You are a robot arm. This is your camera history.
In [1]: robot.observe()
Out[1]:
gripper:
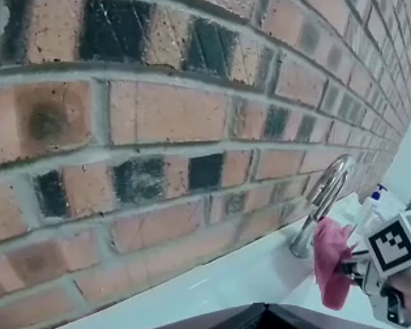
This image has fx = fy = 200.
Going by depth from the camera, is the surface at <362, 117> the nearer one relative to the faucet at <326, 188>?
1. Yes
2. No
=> 2
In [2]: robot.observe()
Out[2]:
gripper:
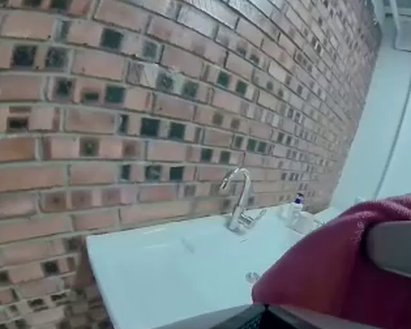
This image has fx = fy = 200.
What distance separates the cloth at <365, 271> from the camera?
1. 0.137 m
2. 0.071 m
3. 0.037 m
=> 2
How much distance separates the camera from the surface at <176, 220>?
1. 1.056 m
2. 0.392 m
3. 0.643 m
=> 3
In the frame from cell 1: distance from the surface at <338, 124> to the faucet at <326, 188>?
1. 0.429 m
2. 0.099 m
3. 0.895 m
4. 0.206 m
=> 4
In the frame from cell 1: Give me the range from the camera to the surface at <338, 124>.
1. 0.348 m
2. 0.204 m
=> 1
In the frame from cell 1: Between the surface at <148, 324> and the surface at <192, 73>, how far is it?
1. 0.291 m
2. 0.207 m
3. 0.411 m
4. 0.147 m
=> 1
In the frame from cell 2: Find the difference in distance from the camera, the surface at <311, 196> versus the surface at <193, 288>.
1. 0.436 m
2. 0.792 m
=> 2
